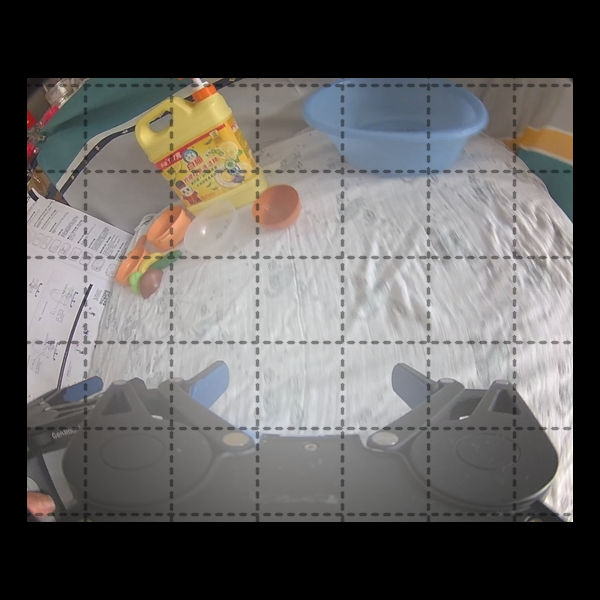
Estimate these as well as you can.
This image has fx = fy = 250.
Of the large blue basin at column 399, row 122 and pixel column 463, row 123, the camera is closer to pixel column 463, row 123.
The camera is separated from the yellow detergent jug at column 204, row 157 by 31 centimetres.
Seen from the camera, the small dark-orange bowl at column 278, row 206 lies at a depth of 33 centimetres.
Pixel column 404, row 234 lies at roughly 27 centimetres from the camera.
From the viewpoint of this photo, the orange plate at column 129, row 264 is 44 centimetres away.
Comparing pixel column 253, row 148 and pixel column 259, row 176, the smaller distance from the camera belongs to pixel column 259, row 176.
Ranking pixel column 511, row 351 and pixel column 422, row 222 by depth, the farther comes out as pixel column 422, row 222.
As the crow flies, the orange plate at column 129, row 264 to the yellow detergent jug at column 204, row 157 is 30 centimetres.
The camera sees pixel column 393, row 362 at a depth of 20 centimetres.
